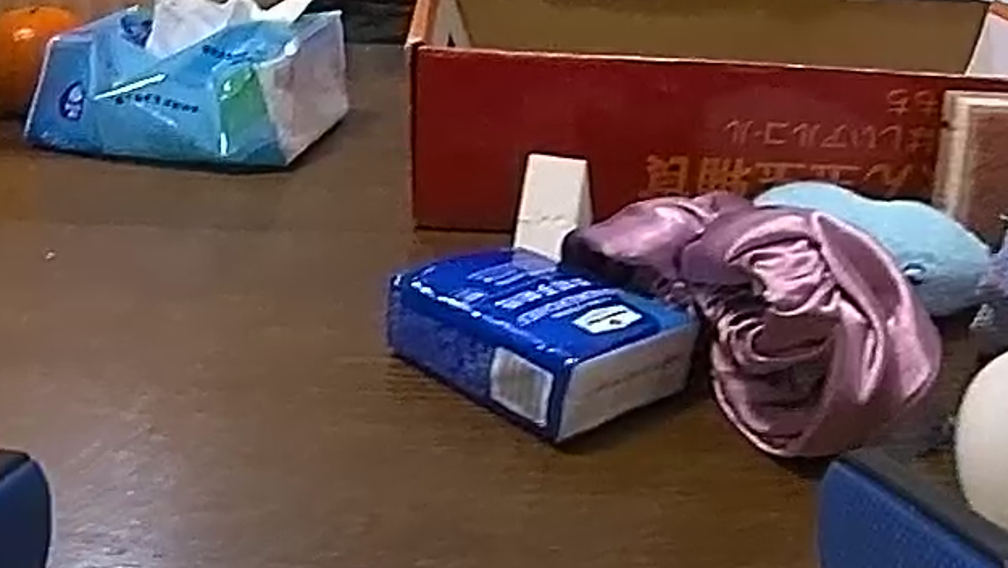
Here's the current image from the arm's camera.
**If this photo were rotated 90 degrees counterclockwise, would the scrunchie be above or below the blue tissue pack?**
above

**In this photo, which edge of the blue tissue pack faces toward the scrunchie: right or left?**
right

